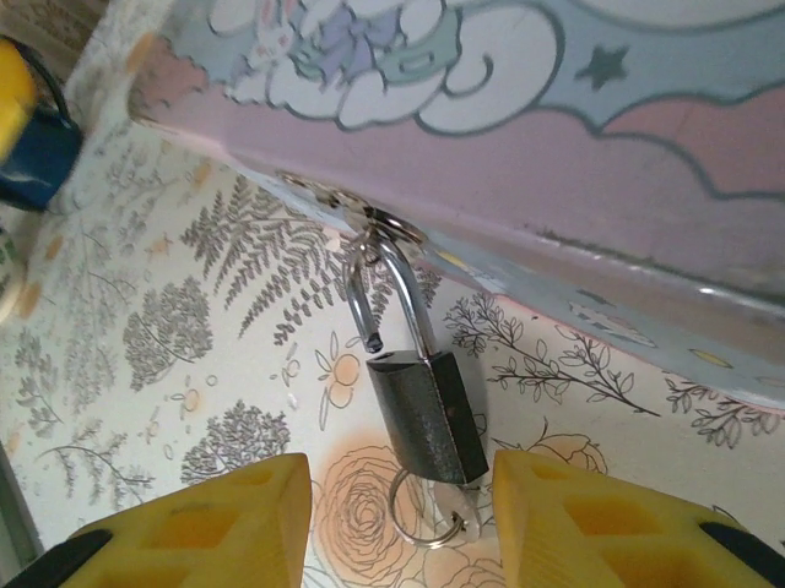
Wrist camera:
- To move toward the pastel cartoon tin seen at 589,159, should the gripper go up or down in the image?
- up
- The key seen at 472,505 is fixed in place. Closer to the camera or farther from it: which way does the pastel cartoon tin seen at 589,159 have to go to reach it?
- farther
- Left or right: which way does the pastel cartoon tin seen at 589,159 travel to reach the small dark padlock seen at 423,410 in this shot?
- left
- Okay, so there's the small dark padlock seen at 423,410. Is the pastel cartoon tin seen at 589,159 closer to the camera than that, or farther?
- closer
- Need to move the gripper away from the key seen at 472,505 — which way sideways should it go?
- left
